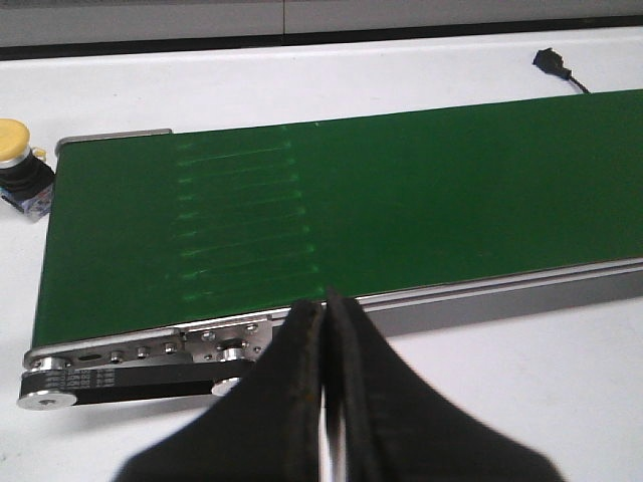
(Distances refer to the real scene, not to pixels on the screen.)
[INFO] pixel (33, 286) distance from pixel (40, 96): 206 mm
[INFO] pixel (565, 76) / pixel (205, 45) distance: 383 mm
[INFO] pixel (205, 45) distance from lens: 526 mm
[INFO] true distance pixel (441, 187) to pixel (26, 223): 319 mm
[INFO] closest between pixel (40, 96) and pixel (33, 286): Pixel (33, 286)
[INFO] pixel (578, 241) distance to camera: 325 mm
